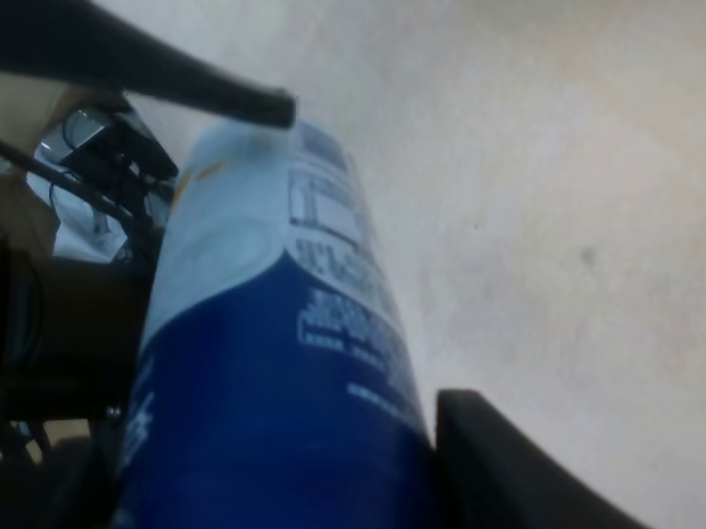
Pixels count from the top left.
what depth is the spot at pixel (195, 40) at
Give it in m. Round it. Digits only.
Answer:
0.66
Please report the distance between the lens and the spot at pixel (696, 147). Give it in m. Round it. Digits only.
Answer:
0.40
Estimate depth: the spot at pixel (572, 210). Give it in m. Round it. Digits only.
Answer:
0.44
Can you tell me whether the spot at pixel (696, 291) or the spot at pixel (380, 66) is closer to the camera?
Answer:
spot at pixel (696, 291)
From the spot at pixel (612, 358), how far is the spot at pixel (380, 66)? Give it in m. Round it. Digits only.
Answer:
0.24
